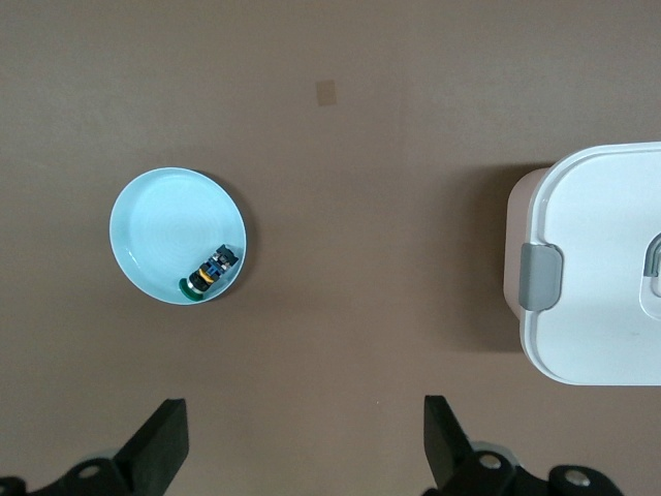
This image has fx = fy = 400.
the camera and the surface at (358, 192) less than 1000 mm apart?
yes

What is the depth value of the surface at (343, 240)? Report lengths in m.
about 0.537 m

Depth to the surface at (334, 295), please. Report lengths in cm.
about 55.6 cm

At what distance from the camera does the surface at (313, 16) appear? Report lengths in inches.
about 18.7 in

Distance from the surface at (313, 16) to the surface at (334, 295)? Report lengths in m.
about 0.352 m

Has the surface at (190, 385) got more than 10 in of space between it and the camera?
yes

